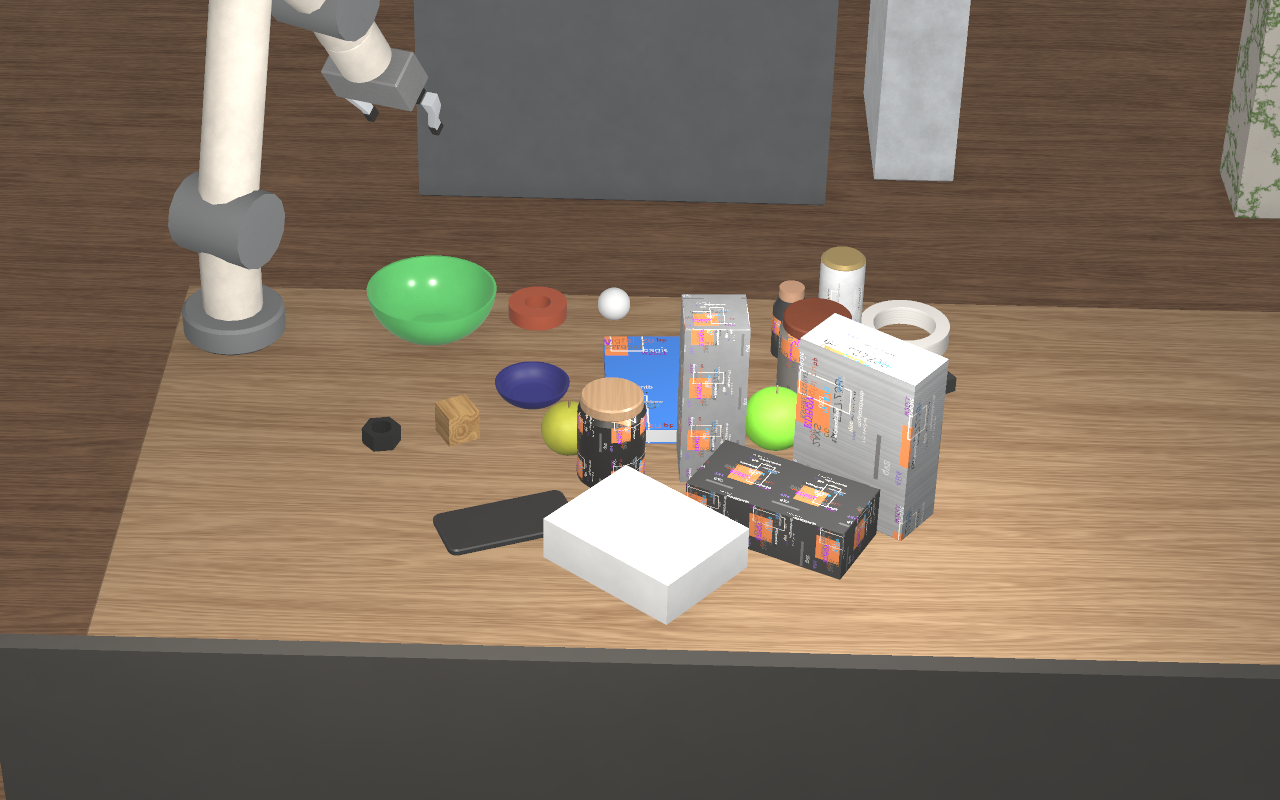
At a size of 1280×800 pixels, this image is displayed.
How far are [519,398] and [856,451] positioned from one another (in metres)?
0.44

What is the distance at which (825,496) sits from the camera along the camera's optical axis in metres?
2.89

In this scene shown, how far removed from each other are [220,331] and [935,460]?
87.3cm

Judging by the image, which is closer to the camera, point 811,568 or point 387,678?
point 387,678

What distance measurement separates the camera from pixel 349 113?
548.5 cm

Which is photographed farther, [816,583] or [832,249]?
[832,249]

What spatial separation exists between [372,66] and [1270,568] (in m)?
1.24

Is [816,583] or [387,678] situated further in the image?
[816,583]

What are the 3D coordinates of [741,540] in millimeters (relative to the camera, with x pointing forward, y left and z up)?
(2849, -108, -149)

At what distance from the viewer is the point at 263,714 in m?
2.41

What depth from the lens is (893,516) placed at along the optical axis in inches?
114.78

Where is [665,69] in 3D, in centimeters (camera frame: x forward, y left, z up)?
(504.8, -4.8, 62.1)

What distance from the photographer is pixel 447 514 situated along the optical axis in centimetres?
293.6

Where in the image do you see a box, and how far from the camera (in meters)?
(645, 544), 2.824 meters

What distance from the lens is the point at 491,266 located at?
499.5cm

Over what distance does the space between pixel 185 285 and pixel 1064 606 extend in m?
2.48

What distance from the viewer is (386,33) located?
579.3 cm

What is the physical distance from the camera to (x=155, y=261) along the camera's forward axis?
4985 millimetres
